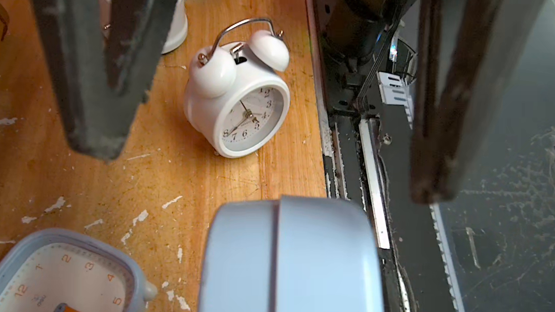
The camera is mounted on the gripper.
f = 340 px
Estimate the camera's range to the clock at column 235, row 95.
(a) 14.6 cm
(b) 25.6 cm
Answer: b
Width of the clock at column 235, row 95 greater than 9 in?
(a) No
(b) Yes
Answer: a
